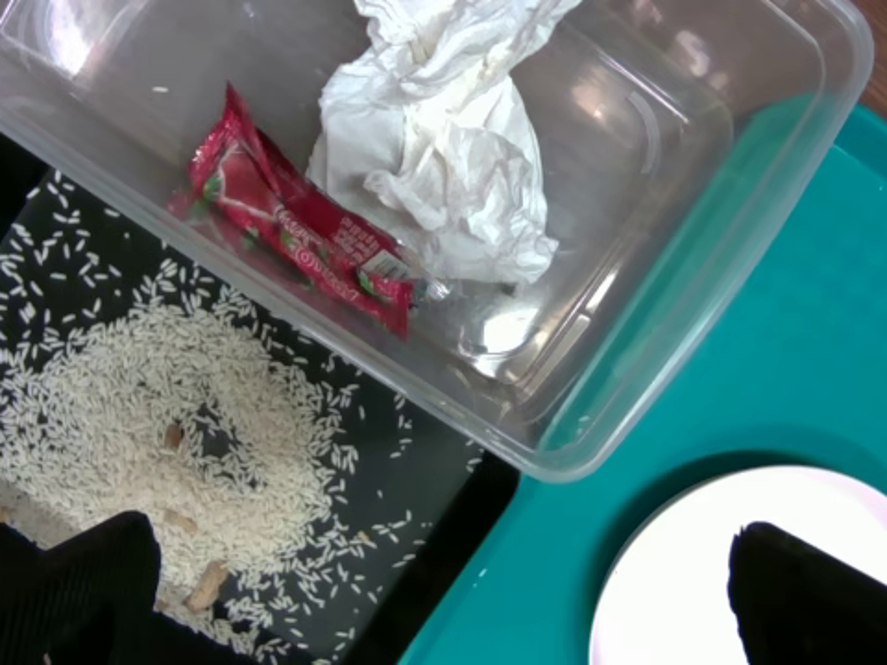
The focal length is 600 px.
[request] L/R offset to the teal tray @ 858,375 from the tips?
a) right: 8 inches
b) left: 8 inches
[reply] a)
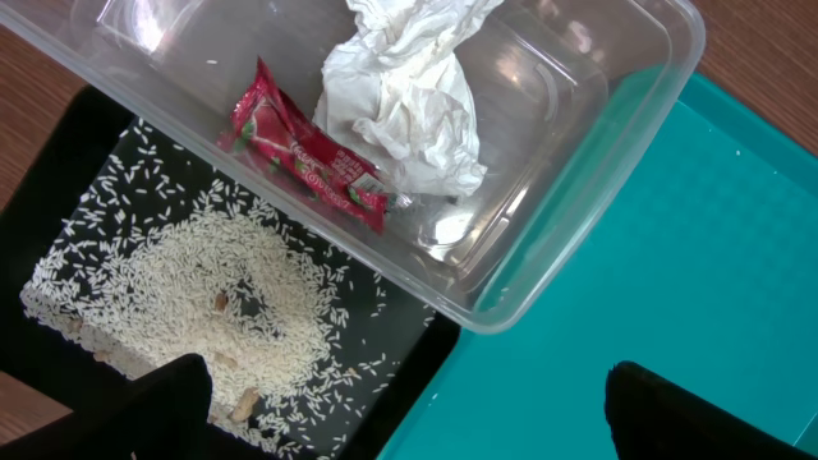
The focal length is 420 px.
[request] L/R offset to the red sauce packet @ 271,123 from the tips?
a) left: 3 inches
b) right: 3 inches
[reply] a)
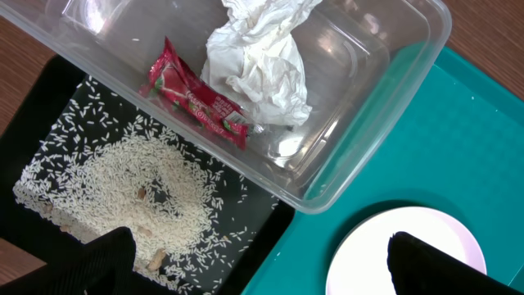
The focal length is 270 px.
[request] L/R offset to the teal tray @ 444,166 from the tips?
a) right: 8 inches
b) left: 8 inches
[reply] a)
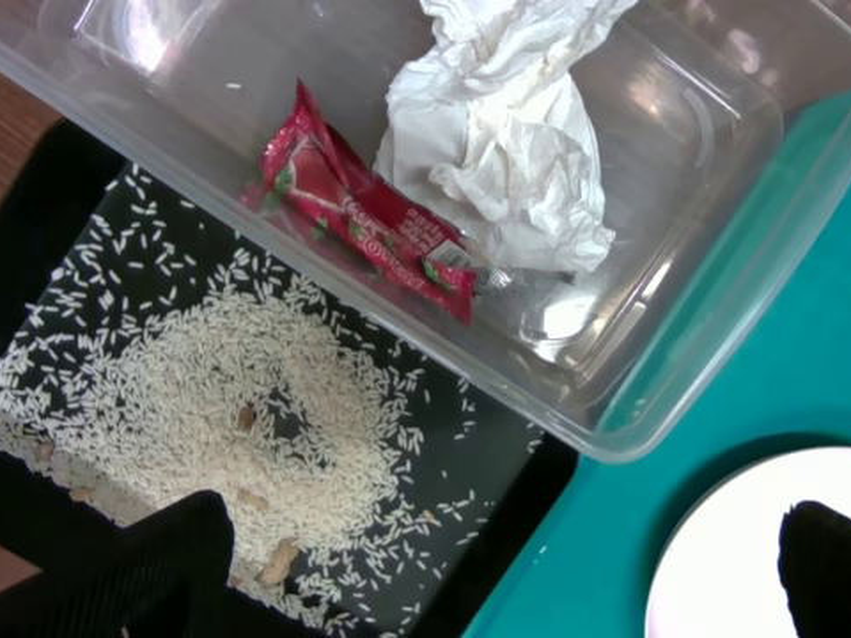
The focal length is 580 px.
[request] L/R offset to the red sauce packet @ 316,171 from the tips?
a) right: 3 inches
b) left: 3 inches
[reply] b)
